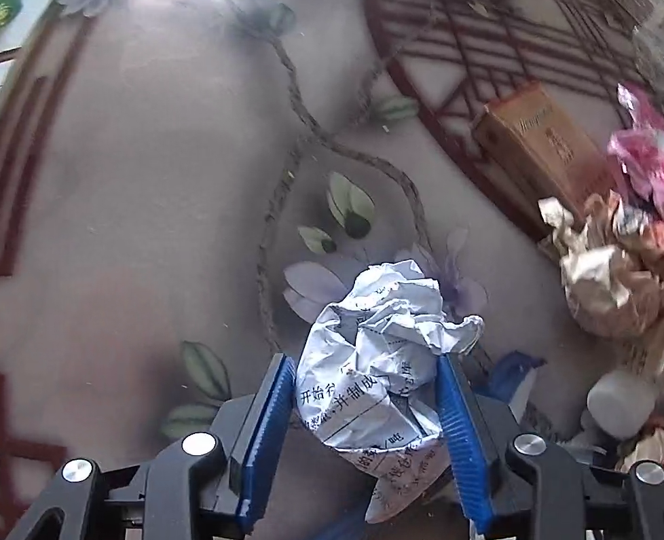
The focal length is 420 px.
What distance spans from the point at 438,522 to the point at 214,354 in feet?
0.38

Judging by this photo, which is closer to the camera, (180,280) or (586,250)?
(586,250)

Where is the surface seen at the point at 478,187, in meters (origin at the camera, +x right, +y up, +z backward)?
(0.075, 0.042, -0.202)

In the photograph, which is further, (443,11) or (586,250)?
(443,11)

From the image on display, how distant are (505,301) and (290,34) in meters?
0.19

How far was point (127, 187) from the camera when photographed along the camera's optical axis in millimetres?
173

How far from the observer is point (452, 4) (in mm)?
257

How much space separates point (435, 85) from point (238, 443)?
0.22 m

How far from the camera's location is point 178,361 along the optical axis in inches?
6.07

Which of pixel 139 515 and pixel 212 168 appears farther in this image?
pixel 212 168

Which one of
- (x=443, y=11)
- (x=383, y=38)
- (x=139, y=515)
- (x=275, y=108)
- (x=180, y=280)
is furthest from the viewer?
(x=443, y=11)

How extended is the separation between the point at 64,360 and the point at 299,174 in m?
0.13

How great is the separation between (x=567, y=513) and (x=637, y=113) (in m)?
0.28

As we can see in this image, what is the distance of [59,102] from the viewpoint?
182mm

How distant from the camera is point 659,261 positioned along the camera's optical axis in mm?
138

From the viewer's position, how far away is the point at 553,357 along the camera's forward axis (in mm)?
178

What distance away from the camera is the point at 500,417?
8.6 cm

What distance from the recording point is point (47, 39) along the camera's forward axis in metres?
0.20

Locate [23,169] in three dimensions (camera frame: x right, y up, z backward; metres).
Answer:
(-0.160, 0.050, -0.167)

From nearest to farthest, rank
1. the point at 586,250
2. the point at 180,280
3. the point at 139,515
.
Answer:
1. the point at 139,515
2. the point at 586,250
3. the point at 180,280

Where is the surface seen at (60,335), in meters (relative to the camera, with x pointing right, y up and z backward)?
(-0.115, -0.028, -0.148)

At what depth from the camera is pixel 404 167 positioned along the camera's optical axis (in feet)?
0.65
